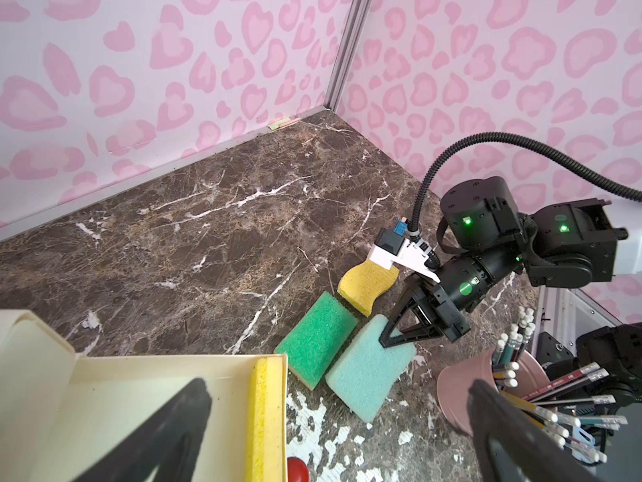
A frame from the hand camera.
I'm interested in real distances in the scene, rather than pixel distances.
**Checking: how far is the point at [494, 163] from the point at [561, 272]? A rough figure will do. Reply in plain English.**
That's roughly 458 mm.

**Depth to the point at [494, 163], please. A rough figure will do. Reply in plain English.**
Depth: 625 mm.

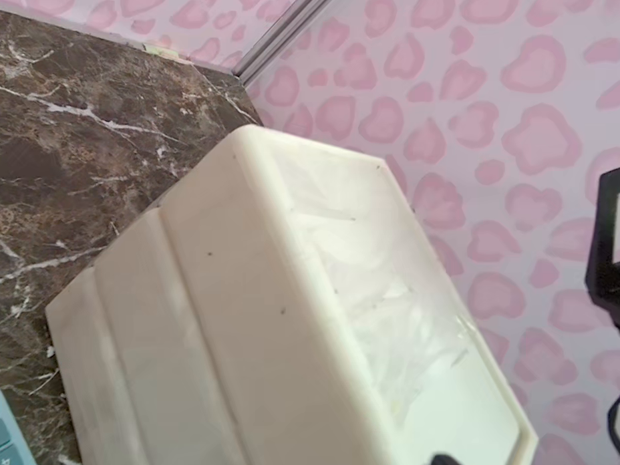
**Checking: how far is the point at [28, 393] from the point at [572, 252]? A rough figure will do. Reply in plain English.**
That's roughly 679 mm.

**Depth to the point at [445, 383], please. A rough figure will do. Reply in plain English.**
Depth: 271 mm.

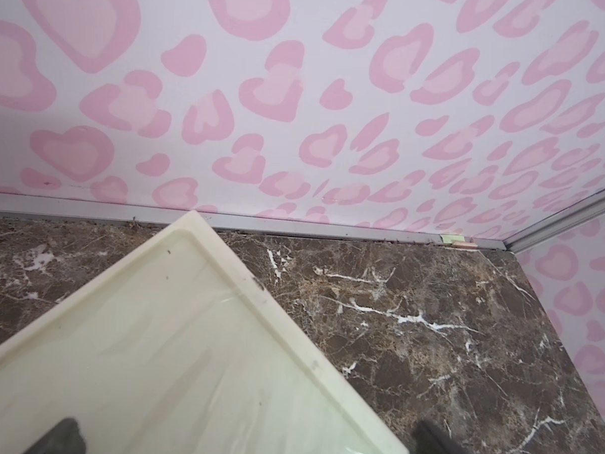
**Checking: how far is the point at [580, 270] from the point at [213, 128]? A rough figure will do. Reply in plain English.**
That's roughly 812 mm.

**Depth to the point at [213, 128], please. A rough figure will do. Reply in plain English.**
Depth: 335 mm.

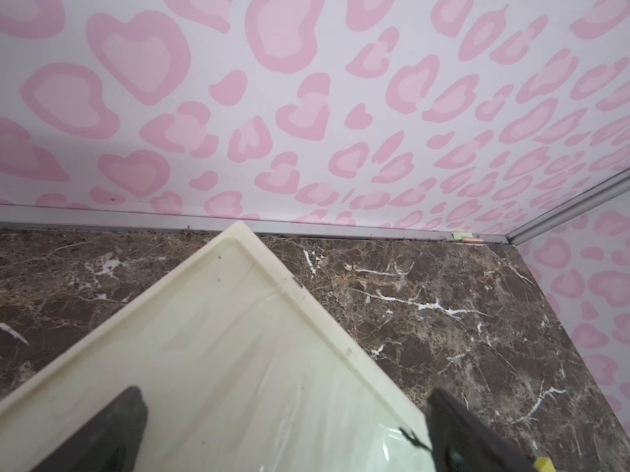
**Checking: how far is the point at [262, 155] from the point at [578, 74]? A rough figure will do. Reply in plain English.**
That's roughly 404 mm.

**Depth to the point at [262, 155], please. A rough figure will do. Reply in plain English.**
Depth: 349 mm.

